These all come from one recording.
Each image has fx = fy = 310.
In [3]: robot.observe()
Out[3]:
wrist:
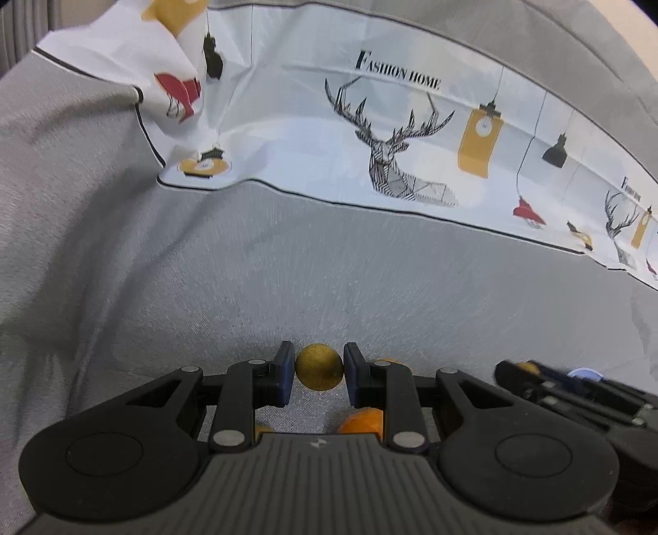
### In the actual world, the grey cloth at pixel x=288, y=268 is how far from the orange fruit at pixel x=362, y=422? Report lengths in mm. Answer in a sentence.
Going straight from the grey cloth at pixel x=288, y=268 to the orange fruit at pixel x=362, y=422 covers 143 millimeters.

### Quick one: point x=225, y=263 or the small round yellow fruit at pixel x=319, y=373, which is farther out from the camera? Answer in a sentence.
Of the small round yellow fruit at pixel x=319, y=373 and point x=225, y=263, the one with the larger depth is point x=225, y=263.

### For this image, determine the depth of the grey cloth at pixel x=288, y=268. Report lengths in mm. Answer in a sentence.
The range from the camera to the grey cloth at pixel x=288, y=268 is 265 millimeters.

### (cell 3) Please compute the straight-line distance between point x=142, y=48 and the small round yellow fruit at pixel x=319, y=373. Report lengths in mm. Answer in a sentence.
As the crow flies, point x=142, y=48 to the small round yellow fruit at pixel x=319, y=373 is 304 millimeters.

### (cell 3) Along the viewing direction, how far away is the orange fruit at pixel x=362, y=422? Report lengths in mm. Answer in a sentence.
Along the camera's viewing axis, the orange fruit at pixel x=362, y=422 is 178 millimeters out.

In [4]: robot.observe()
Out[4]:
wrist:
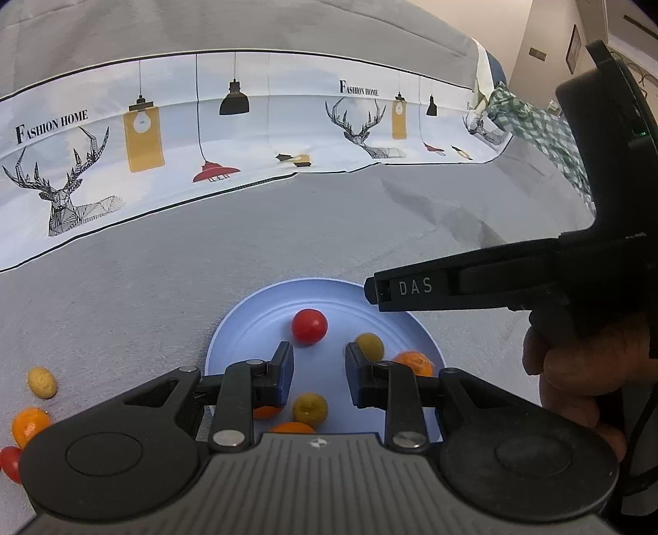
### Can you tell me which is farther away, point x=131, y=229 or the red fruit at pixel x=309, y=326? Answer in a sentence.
Looking at point x=131, y=229 and the red fruit at pixel x=309, y=326, the one further back is point x=131, y=229.

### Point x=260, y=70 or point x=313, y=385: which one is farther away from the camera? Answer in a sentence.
Of the pair point x=260, y=70 and point x=313, y=385, the one farther out is point x=260, y=70.

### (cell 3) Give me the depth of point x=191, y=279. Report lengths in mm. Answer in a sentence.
Point x=191, y=279 has a depth from the camera of 236 millimeters.

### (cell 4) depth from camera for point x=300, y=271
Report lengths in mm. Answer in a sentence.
In camera coordinates, point x=300, y=271 has a depth of 339 millimeters.

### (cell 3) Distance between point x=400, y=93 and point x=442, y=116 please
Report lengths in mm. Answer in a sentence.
The 3D distance between point x=400, y=93 and point x=442, y=116 comes to 74 millimeters.

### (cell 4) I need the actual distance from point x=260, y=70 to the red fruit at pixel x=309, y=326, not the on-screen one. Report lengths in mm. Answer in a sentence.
Point x=260, y=70 and the red fruit at pixel x=309, y=326 sit about 478 millimeters from each other.

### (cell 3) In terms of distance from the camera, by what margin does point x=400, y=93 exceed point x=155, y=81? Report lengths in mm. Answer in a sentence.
The extra depth of point x=400, y=93 over point x=155, y=81 is 162 millimeters.

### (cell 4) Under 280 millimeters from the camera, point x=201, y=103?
No.

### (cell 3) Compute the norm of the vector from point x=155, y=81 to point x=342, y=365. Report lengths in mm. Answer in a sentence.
Going straight from point x=155, y=81 to point x=342, y=365 covers 278 millimeters.

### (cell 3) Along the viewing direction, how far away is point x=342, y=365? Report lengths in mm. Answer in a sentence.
From where the picture was taken, point x=342, y=365 is about 142 millimeters away.

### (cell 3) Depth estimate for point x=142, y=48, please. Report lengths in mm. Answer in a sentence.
From the look of it, point x=142, y=48 is 184 millimeters from the camera.

